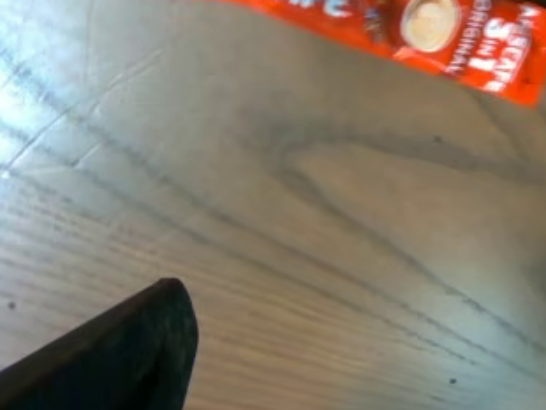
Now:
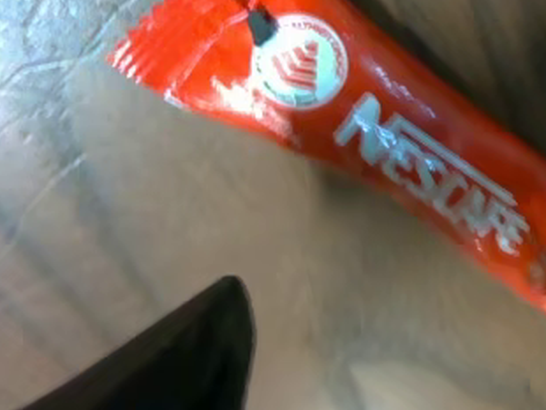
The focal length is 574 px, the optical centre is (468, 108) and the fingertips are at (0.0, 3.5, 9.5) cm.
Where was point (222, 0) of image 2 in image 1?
out of view
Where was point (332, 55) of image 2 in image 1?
out of view
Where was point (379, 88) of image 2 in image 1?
out of view
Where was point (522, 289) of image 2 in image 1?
[366, 45]
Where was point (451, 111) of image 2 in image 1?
out of view
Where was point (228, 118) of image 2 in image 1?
out of view
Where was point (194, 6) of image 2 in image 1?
out of view
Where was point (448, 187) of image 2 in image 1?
out of view
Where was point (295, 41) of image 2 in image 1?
out of view
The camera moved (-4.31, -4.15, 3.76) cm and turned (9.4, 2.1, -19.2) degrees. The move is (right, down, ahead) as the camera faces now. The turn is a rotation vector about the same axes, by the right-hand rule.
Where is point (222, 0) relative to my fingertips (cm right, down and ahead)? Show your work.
In image 1: out of view, so can't triangulate
Estimated depth ≈ 8.7 cm
Right of the camera = (x - centre x) * depth / focal length = (222 - 468) * 8.7 / 574 = -3.7 cm
Down from the camera = (y - centre y) * depth / focal length = (0 - 108) * 8.7 / 574 = -1.6 cm
Offset = (right, down, depth) - fingertips = (-3.7, -1.6, 8.7) - (0.0, 3.5, 9.5) = (-3.7, -5.1, -0.8) cm
Would the fingertips close on that exact spot? no
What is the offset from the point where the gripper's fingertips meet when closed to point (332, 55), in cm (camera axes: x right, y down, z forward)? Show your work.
In image 1: out of view, so can't triangulate
Estimated depth ≈ 9.6 cm
Right of the camera = (x - centre x) * depth / focal length = (332 - 468) * 9.6 / 574 = -2.3 cm
Down from the camera = (y - centre y) * depth / focal length = (55 - 108) * 9.6 / 574 = -0.9 cm
Offset = (right, down, depth) - fingertips = (-2.3, -0.9, 9.6) - (0.0, 3.5, 9.5) = (-2.3, -4.4, 0.1) cm
Would the fingertips close on that exact spot? no
